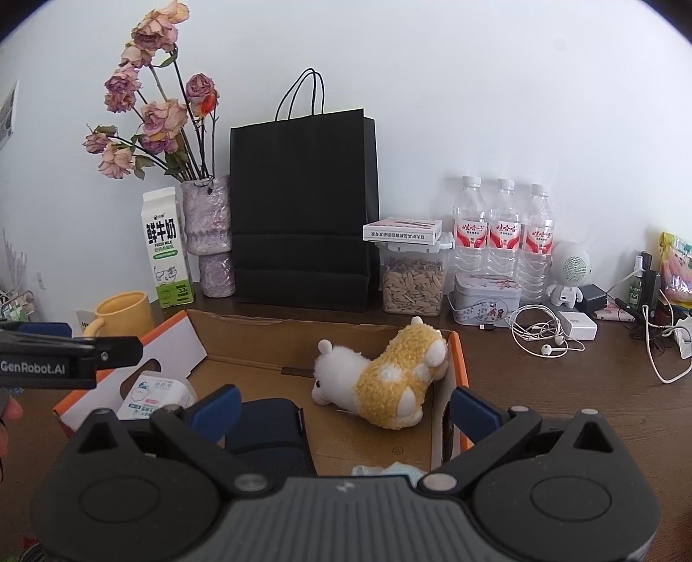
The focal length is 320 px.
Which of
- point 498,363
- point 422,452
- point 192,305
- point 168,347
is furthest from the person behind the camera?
point 192,305

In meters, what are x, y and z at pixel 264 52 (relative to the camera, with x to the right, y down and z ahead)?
(-0.169, -0.531, 0.482)

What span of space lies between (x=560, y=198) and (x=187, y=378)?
2.198 ft

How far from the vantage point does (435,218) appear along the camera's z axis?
55.6cm

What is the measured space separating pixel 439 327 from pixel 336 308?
0.175m

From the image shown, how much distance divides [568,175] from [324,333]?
52.3cm

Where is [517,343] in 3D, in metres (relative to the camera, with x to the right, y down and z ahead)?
(0.246, 0.045, 0.416)

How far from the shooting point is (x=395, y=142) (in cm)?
51.6

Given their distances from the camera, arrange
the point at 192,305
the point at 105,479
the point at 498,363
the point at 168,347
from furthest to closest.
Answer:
1. the point at 192,305
2. the point at 498,363
3. the point at 168,347
4. the point at 105,479

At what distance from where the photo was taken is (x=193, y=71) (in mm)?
521

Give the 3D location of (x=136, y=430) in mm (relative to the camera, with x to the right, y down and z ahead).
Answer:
(-59, 33, 71)

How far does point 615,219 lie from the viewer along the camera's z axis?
0.446 m

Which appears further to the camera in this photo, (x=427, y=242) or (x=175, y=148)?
(x=175, y=148)

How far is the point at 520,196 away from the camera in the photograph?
0.478 m

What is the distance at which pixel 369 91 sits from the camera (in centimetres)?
48.4

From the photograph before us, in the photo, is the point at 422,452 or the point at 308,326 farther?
the point at 308,326

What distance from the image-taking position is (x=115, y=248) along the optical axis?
0.790 metres

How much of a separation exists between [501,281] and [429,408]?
0.279m

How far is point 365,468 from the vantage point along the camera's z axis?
0.243 metres

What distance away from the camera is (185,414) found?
0.089 m

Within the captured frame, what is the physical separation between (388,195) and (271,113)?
0.290 meters

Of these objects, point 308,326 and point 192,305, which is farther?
point 192,305

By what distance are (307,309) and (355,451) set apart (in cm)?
32.5
